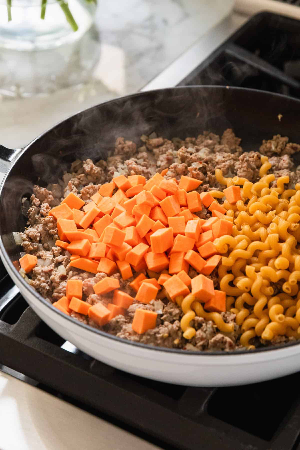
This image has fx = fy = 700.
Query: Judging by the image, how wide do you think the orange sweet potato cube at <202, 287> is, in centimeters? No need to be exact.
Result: 2 centimeters
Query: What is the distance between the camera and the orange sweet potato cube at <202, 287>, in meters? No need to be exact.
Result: 0.54 meters
